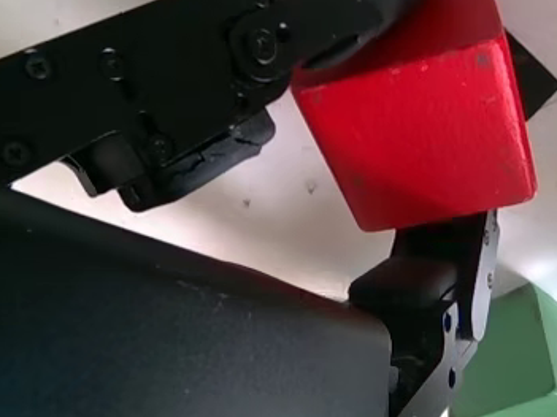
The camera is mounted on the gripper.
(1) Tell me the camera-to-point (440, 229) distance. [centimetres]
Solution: 14.2 cm
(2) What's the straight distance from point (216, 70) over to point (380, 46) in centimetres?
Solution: 4.4 cm
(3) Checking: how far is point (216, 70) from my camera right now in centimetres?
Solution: 8.8 cm
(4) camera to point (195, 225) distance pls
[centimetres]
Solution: 21.8 cm
